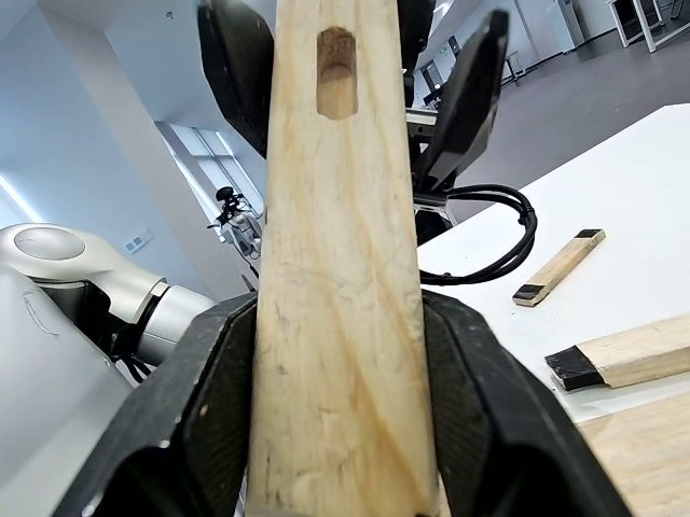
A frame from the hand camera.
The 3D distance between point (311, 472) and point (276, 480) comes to 7 mm.
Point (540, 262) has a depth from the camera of 413 mm.
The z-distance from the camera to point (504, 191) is 211 mm.
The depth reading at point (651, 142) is 484 mm.
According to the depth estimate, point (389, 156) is 87 mm from the camera.
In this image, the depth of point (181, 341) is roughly 67 mm.
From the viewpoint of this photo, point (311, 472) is 66 mm away.
